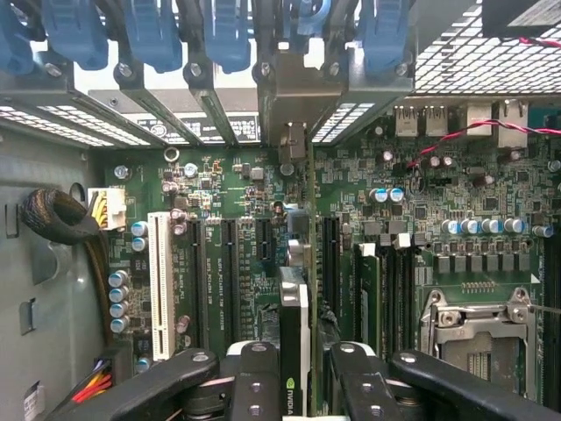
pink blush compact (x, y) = pink blush compact not found
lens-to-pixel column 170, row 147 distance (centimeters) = 21
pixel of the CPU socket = column 479, row 338
